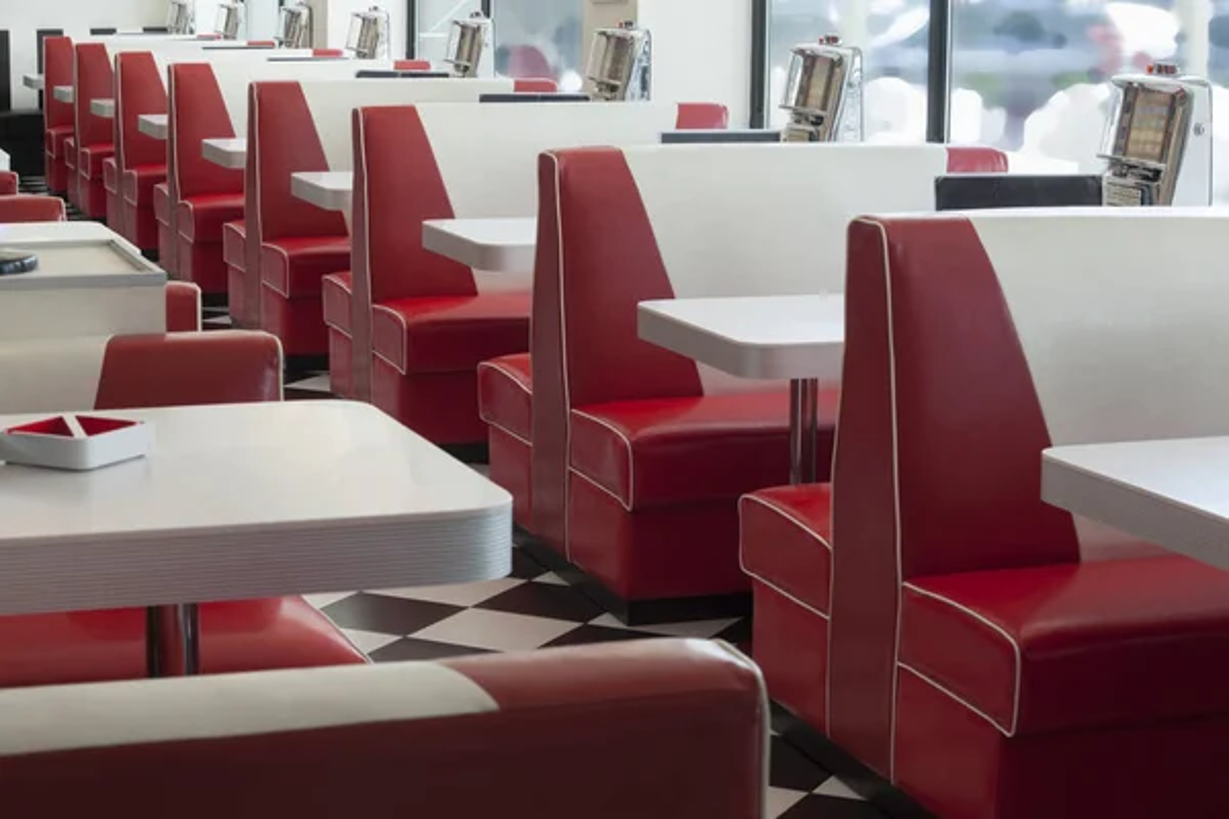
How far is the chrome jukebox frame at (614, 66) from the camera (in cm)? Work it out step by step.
Edge pixels: (625, 21), (625, 101)
True size ≈ 28.0 cm
Apparent size = 101 − 21 = 80 px
Focal length ≈ 1980 px
Depth = focal length × true size ÷ apparent size = 1980 × 28.0 ÷ 80 = 693.0 cm
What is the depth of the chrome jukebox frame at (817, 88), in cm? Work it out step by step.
Edge pixels: (824, 36), (824, 142)
True size ≈ 30.2 cm
Apparent size = 142 − 36 = 106 px
Depth = focal length × true size ÷ apparent size = 1980 × 30.2 ÷ 106 = 564.1 cm
